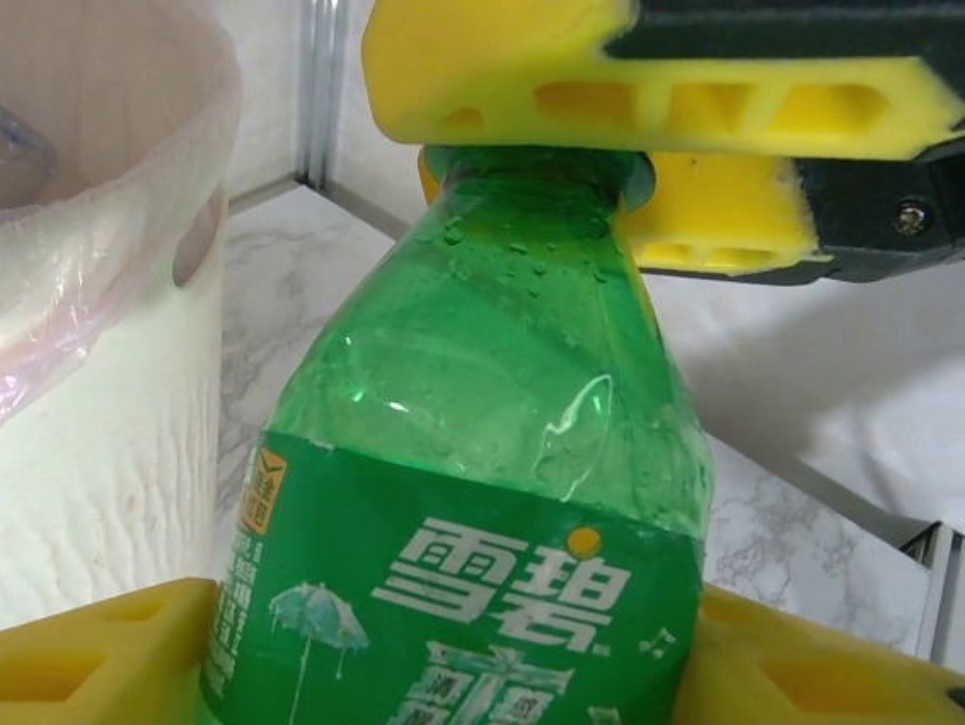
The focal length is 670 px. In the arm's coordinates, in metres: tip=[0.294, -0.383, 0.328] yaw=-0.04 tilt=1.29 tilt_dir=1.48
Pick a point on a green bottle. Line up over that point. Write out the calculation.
Green bottle: at (456, 618)
Going straight down, the gripper lands at: (423, 614)
Gap right in the picture ≈ -0.001 m
Gap up in the picture ≈ -0.014 m
Picture right, in the arm's axes = (cos(yaw), sin(yaw)) = (cos(-0.04), sin(-0.04)) = (0.999, -0.040)
Picture up, in the arm's axes = (-sin(yaw), cos(yaw)) = (0.040, 0.999)
Move = gap right × picture right + gap up × picture up = -0.001 × (0.999, -0.040) + (-0.014) × (0.040, 0.999) = (-0.002, -0.014) m
Target = tip + move = (0.294, -0.383) + (-0.002, -0.014) = (0.292, -0.397) m
Length of the move = √((-0.002)² + (-0.014)²) = 0.014 m
Lined up to begin with (within 0.02 m)? 0.014 < 0.02, so yes
